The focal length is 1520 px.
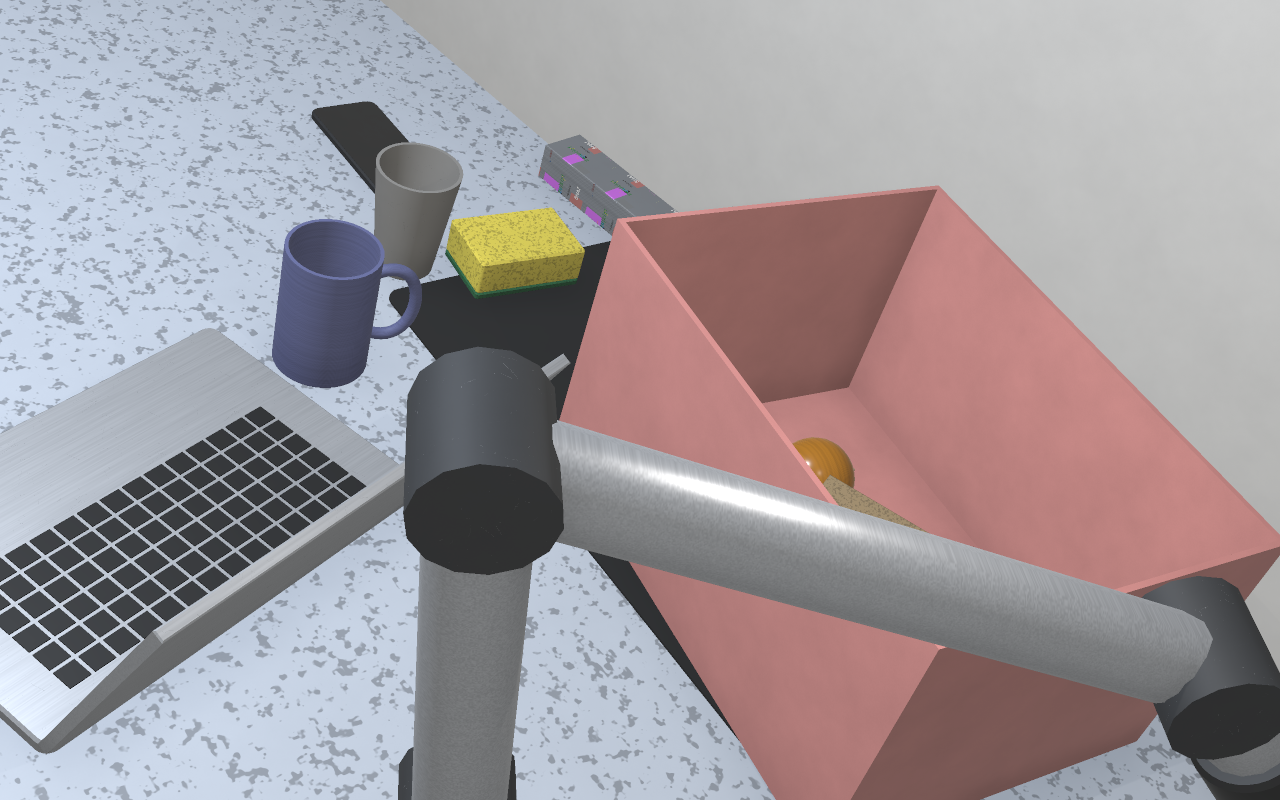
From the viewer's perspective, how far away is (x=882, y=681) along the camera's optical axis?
2.921 feet

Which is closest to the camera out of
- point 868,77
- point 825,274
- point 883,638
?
point 883,638

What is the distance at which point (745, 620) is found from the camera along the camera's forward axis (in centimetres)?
101.0

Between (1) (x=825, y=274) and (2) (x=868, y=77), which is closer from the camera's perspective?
(1) (x=825, y=274)

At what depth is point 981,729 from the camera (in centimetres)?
95.9

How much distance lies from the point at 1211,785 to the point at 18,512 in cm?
76.5

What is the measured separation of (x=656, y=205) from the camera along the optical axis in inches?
56.62

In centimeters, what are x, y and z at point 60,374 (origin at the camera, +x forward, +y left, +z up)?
(114.1, 43.6, 1.9)

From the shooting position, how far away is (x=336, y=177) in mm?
1413

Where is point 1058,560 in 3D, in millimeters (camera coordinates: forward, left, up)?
(1165, -321, -123)

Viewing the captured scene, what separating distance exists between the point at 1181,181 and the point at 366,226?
0.764 metres

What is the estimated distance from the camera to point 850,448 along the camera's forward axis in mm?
1296

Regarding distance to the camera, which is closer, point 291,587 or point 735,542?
point 735,542

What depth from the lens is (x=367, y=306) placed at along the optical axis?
1.167 metres

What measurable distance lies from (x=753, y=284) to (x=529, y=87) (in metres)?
0.990

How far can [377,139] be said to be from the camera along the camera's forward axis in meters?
1.461

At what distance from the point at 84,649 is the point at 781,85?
3.571 feet
